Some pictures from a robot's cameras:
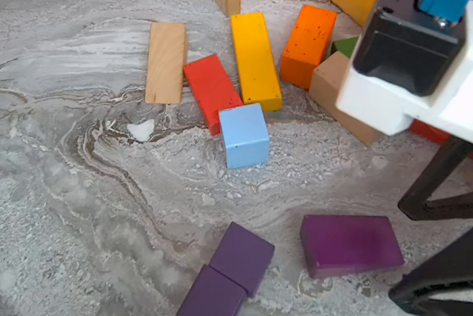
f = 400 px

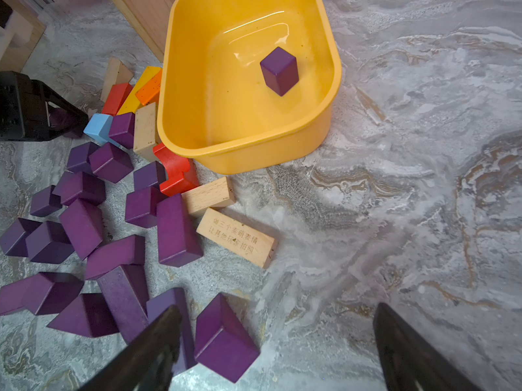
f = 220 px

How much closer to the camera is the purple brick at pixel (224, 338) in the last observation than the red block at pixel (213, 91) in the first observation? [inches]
5.8 inches
